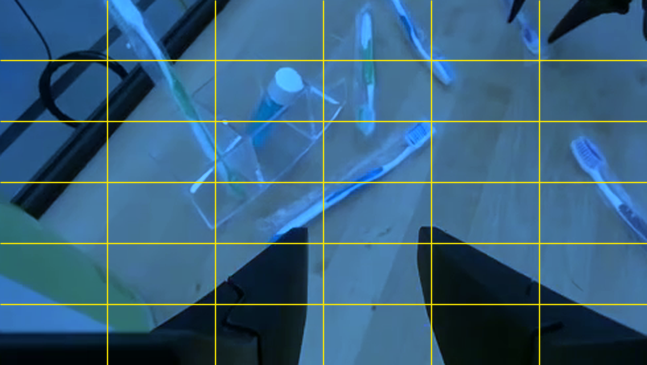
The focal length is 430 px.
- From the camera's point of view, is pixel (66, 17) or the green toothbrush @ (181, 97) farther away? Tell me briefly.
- Pixel (66, 17) lies farther out.
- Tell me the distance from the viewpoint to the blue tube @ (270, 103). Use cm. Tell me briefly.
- Looks like 33.6 cm.
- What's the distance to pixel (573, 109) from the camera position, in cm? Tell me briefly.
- Maybe 40.2 cm.
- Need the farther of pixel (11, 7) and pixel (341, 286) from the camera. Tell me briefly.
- It would be pixel (11, 7).
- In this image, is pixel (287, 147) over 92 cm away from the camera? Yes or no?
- no
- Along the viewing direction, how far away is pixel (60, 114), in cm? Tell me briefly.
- Around 141.9 cm.
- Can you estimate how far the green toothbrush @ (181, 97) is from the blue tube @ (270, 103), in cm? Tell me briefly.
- Around 6.8 cm.
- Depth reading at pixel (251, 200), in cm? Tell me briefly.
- 37.4 cm or so.
